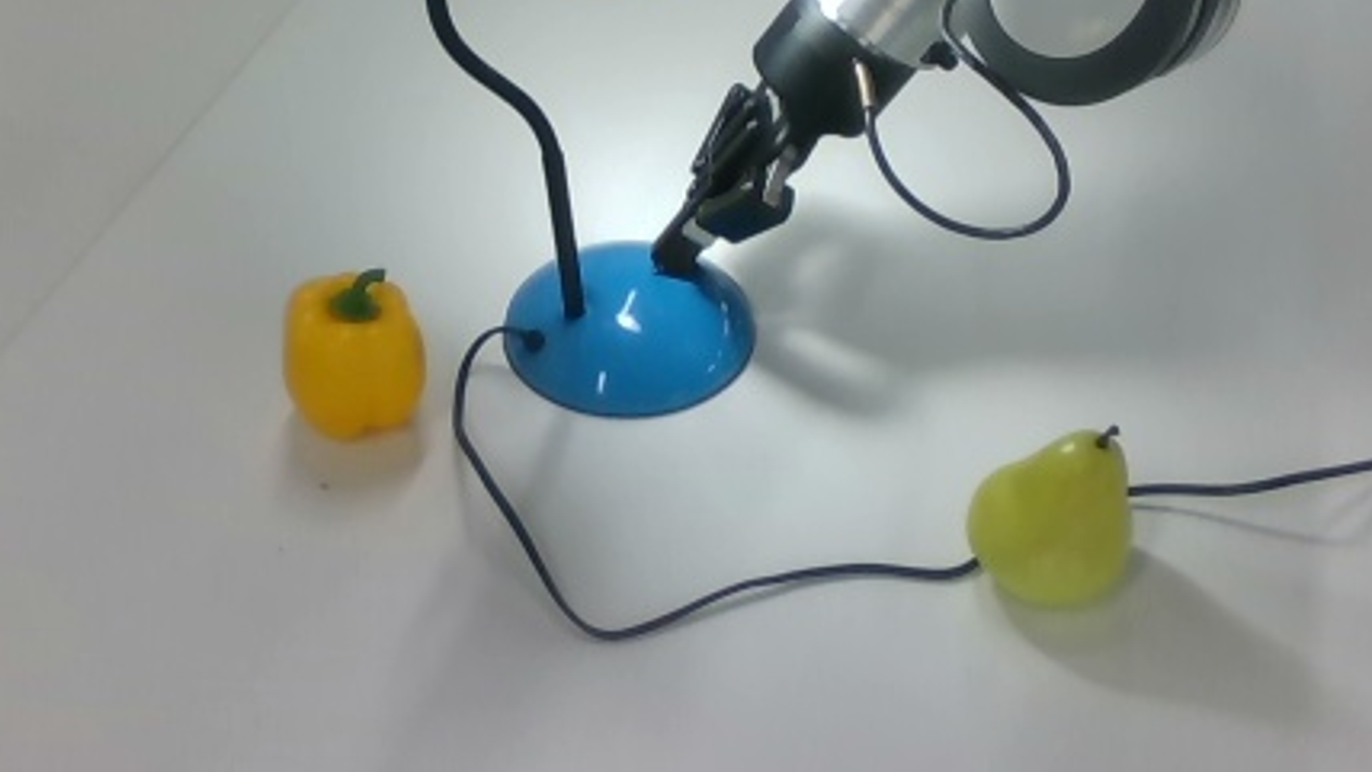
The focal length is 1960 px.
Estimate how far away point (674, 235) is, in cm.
106.0
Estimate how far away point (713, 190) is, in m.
1.036
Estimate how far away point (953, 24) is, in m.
0.964
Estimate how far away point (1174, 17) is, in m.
0.822
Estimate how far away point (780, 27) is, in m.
0.999
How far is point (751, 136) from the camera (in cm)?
101.6
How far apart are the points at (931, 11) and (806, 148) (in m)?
0.098
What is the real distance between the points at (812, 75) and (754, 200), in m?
0.069
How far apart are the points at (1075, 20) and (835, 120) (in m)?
0.190
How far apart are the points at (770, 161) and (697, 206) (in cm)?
6.1
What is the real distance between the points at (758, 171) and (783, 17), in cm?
8.1
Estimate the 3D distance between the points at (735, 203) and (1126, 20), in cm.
24.3
